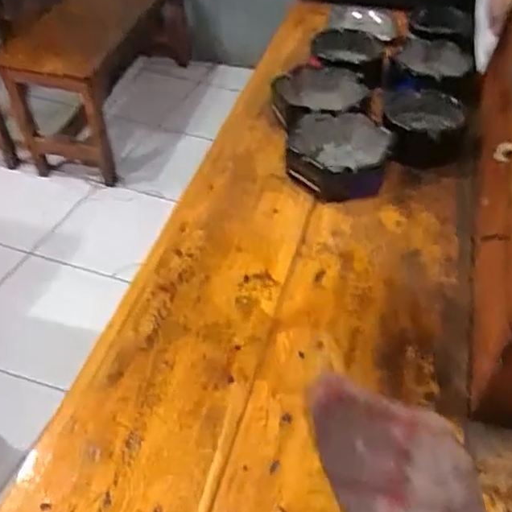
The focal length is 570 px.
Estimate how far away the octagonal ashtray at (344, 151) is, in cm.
65.2
